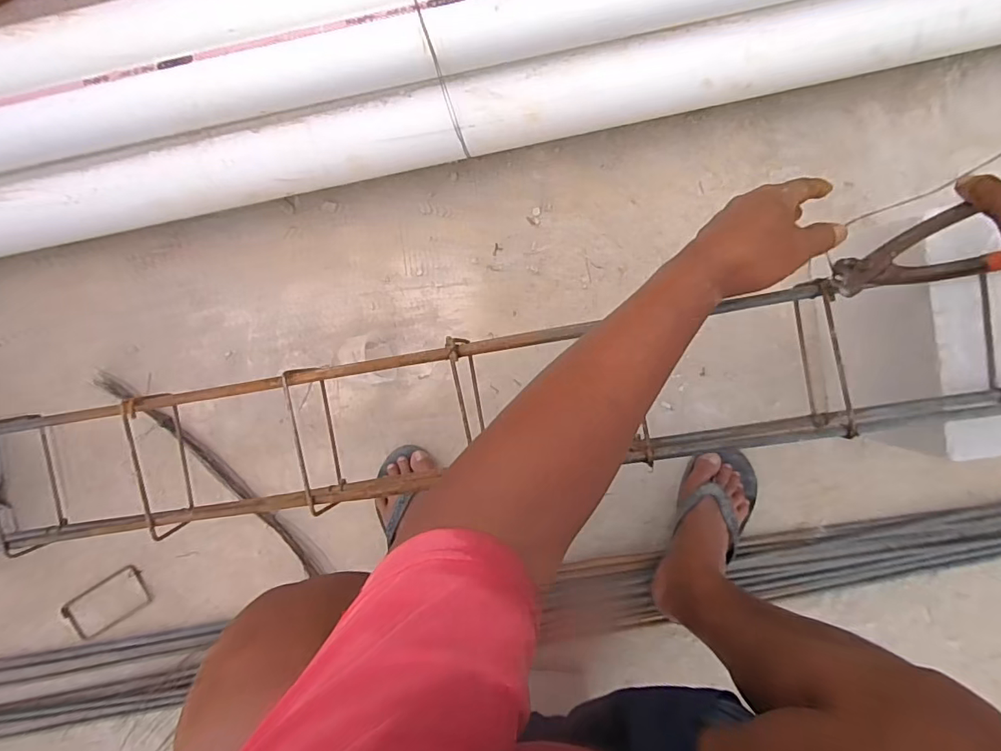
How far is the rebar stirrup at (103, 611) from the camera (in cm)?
79.2
